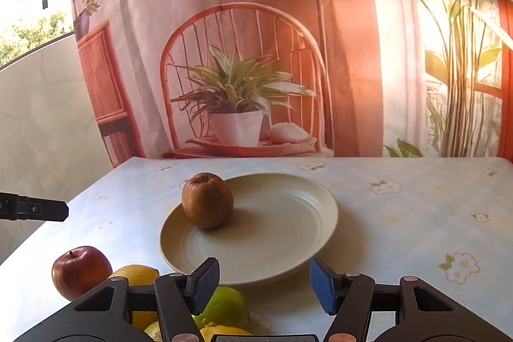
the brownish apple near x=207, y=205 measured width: 0.058 m.
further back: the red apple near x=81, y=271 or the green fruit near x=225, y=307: The red apple.
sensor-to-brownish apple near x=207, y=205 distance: 0.289 m.
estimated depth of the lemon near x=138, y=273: 0.193 m.
